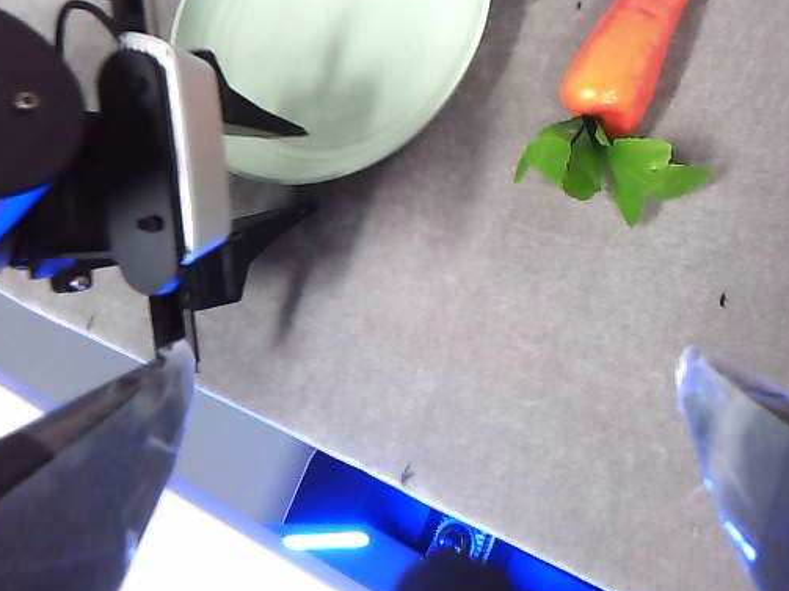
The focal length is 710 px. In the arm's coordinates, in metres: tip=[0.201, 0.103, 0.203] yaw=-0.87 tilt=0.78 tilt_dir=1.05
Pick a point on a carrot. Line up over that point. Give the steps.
Carrot: at (640, 14)
Going straight down, the gripper lands at: (581, 439)
Gap right in the image ≈ 0.042 m
Gap up in the image ≈ 0.182 m
Image right, in the arm's axes = (cos(yaw), sin(yaw)) = (cos(-0.87), sin(-0.87)) = (0.645, -0.764)
Image up, in the arm's axes = (-sin(yaw), cos(yaw)) = (0.764, 0.645)
Move = gap right × image right + gap up × image up = 0.042 × (0.645, -0.764) + 0.182 × (0.764, 0.645) = (0.166, 0.085) m
Goal = tip + move = (0.201, 0.103) + (0.166, 0.085) = (0.367, 0.188) m
Length of the move = √(0.166² + 0.085²) = 0.186 m
Lined up to begin with (within 0.02 m)? 0.186 ≥ 0.02, so no
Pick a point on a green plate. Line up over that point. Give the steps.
Green plate: at (352, 0)
Going straight down, the gripper lands at: (581, 439)
Gap right in the image ≈ -0.118 m
Gap up in the image ≈ 0.248 m
Image right, in the arm's axes = (cos(yaw), sin(yaw)) = (cos(-0.87), sin(-0.87)) = (0.645, -0.764)
Image up, in the arm's axes = (-sin(yaw), cos(yaw)) = (0.764, 0.645)
Move = gap right × image right + gap up × image up = -0.118 × (0.645, -0.764) + 0.248 × (0.764, 0.645) = (0.113, 0.250) m
Goal = tip + move = (0.201, 0.103) + (0.113, 0.250) = (0.314, 0.353) m
Length of the move = √(0.113² + 0.250²) = 0.274 m
Lined up to begin with (within 0.02 m)? 0.274 ≥ 0.02, so no
